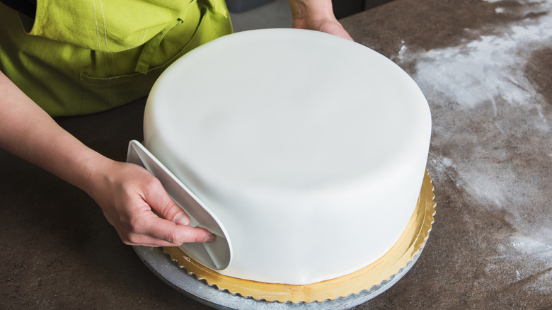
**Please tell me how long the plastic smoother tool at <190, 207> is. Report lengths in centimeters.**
approx. 15.5 cm

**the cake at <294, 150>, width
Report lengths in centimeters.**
approx. 28.7 cm

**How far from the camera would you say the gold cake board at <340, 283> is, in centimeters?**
approx. 78.8 cm

